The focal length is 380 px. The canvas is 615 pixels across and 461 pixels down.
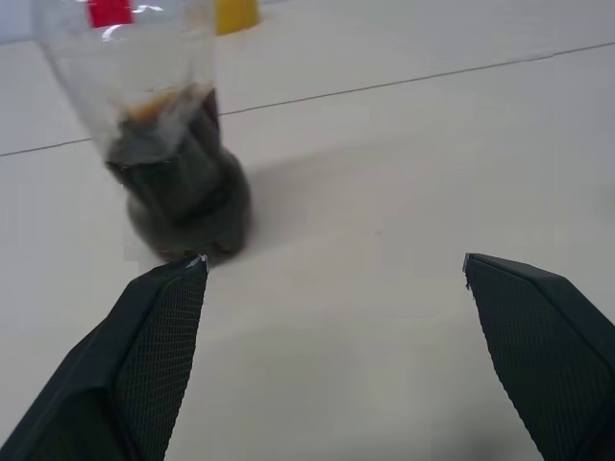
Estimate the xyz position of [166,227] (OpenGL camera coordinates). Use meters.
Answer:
(-0.060, 0.003, -0.163)

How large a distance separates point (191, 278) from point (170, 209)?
7.9cm

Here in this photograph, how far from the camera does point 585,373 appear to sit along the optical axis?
2.38 inches

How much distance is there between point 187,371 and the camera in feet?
0.274

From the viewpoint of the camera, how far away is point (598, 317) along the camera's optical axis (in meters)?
0.065

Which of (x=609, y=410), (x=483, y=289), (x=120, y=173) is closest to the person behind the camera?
(x=609, y=410)

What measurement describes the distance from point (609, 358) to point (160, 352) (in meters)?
0.075

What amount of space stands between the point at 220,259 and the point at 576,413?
0.482 feet

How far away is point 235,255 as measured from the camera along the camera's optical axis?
181 mm

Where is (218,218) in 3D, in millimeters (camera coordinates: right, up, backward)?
(-40, 7, -171)

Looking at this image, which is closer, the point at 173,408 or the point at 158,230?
the point at 173,408

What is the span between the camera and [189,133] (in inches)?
5.81

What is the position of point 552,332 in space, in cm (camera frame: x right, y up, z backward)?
(4.5, -1.8, -6.8)

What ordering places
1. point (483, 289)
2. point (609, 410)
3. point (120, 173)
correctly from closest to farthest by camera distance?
1. point (609, 410)
2. point (483, 289)
3. point (120, 173)

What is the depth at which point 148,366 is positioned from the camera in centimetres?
6.5

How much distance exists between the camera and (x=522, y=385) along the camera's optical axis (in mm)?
76

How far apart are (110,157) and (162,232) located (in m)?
0.040

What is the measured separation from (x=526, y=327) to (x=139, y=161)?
13.2cm

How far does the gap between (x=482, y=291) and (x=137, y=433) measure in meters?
0.080

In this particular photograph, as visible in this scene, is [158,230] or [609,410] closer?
[609,410]

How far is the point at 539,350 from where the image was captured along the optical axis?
0.232 ft

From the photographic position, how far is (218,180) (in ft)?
0.558

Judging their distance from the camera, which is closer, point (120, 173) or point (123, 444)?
point (123, 444)
